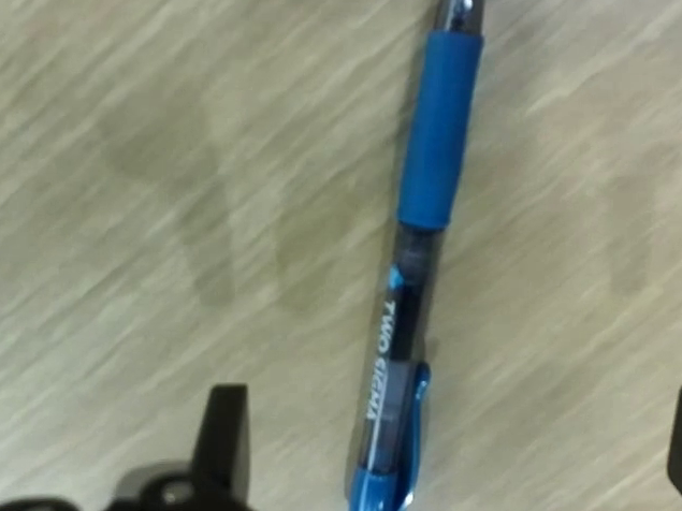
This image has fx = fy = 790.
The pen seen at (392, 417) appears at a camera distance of 0.17 m.
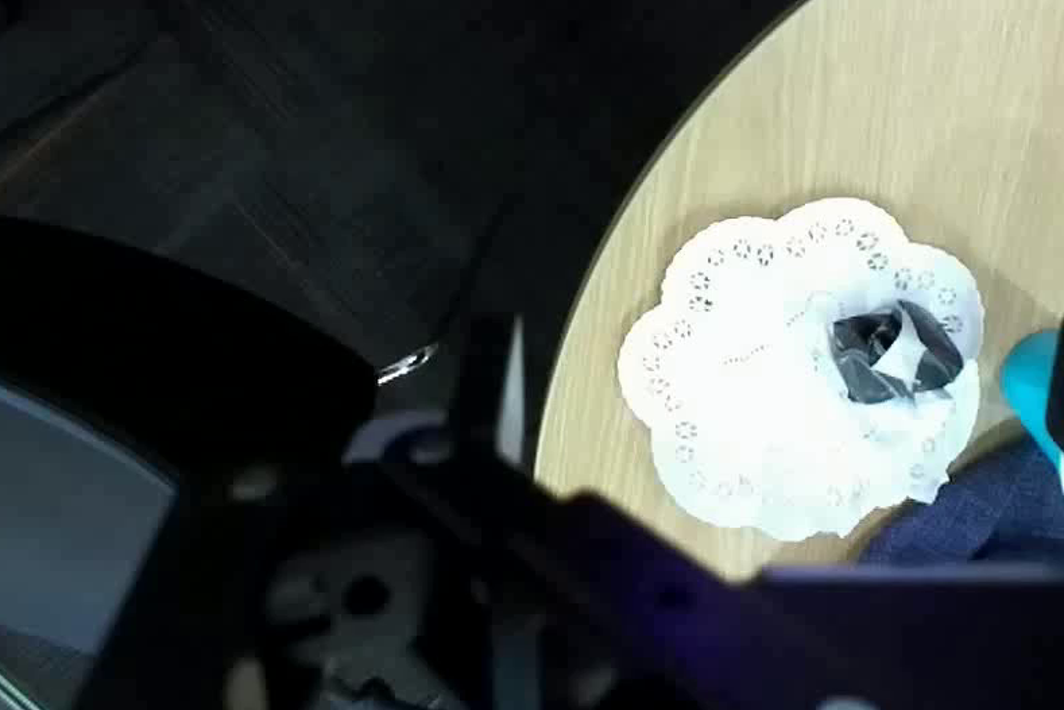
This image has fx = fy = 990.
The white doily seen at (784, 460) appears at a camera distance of 0.64 m.
